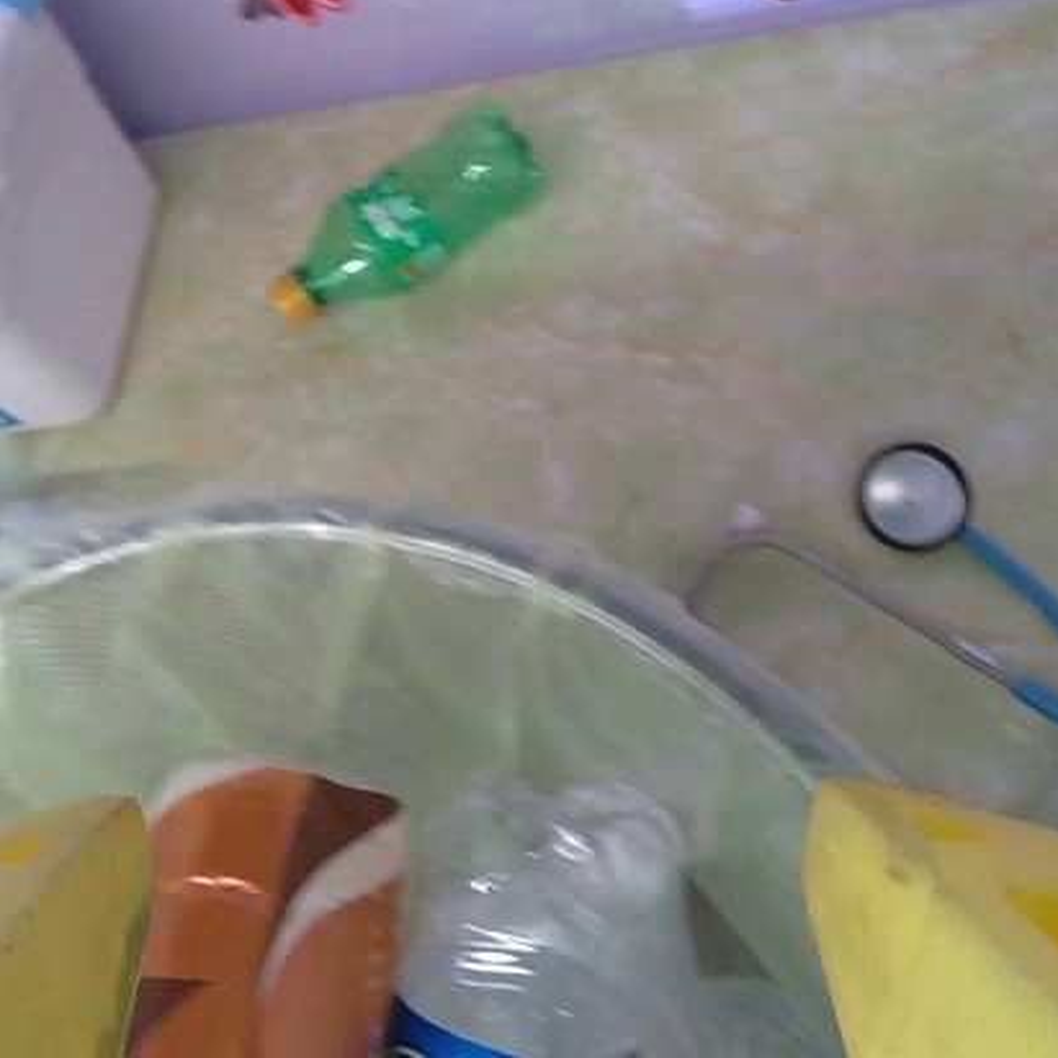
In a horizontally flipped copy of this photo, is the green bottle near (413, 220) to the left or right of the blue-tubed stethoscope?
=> right
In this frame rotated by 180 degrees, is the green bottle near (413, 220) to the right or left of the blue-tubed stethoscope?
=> right
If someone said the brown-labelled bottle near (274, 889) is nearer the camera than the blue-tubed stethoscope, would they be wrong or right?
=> right
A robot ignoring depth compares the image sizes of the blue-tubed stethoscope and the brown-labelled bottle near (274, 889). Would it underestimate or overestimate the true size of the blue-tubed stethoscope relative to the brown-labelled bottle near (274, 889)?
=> underestimate
